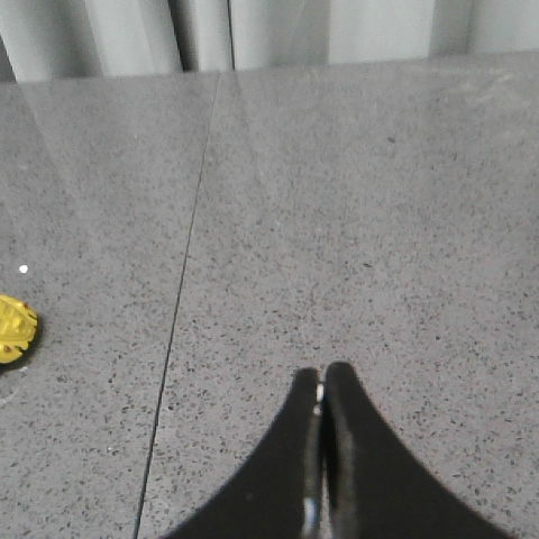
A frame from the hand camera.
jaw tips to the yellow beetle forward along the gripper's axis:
17.6 centimetres.
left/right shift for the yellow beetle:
18.1 centimetres to the left.
